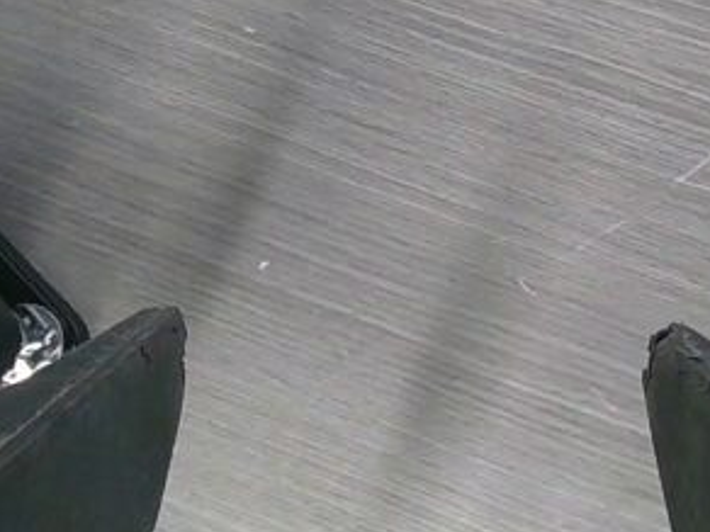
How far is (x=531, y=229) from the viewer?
1.123ft

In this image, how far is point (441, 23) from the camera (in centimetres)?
35.6

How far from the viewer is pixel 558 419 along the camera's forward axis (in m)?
0.333

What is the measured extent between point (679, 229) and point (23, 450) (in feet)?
0.932

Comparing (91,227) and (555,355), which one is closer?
(555,355)

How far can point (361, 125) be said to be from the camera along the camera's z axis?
0.355m

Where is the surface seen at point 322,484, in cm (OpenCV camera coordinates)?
(-1.1, 7.7, 34.1)

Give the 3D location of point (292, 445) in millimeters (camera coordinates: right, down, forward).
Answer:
(-21, 64, 344)

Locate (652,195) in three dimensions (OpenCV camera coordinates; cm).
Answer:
(10.8, -2.6, 33.8)

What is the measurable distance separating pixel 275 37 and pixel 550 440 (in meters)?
0.181

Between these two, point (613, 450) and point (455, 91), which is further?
point (455, 91)

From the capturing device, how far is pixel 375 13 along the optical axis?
36.0 cm

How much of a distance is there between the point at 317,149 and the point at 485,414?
0.376 feet

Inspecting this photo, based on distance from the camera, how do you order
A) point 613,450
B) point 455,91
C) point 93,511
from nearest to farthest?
1. point 93,511
2. point 613,450
3. point 455,91

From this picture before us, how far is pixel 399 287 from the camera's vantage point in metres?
0.346

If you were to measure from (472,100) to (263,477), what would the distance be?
0.156m

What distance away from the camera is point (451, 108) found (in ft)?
1.154

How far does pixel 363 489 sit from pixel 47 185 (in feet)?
0.538

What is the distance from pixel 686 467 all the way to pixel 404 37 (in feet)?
0.853

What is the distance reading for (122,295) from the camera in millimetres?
359

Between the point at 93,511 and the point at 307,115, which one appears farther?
the point at 307,115

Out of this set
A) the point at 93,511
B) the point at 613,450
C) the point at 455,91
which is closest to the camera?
the point at 93,511

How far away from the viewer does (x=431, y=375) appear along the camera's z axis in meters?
0.341
